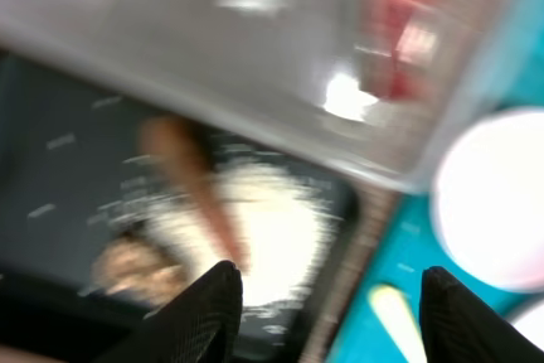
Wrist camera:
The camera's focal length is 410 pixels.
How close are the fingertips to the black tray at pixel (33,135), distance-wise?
27.0 cm

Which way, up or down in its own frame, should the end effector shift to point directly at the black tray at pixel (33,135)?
down

